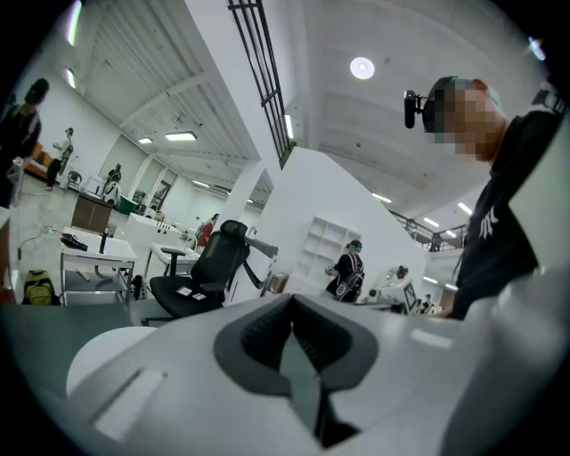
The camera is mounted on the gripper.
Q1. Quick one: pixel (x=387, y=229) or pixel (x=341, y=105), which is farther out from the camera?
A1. pixel (x=341, y=105)

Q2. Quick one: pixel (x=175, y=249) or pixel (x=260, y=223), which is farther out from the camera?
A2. pixel (x=260, y=223)

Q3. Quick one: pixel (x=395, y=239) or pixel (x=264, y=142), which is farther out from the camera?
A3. pixel (x=395, y=239)

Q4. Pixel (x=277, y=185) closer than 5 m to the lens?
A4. yes

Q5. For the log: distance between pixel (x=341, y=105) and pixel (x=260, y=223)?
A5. 4.85 m

